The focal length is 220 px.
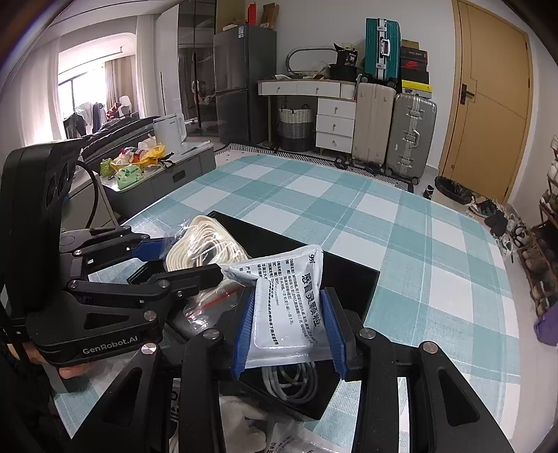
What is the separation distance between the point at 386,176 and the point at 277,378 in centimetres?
181.1

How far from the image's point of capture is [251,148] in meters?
2.047

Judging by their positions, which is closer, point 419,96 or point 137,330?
point 137,330

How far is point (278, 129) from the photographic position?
199.0 centimetres

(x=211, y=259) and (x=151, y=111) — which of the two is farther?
(x=151, y=111)

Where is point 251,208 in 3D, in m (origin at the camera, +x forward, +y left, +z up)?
(0.357, 0.064, 0.055)

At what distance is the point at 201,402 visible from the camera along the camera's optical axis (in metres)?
0.042

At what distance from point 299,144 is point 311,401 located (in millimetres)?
2075

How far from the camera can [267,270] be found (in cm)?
12.8

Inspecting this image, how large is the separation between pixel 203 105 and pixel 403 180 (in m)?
2.549

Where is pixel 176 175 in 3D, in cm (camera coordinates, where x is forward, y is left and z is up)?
(86.6, 52.9, 30.9)

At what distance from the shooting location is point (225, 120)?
2061mm

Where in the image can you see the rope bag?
(202, 244)

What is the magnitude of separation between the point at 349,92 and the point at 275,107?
0.857m

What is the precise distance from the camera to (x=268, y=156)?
568 millimetres

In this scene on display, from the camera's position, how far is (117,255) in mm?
128

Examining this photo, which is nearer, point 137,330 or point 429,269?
point 137,330

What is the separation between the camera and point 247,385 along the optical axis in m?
0.094
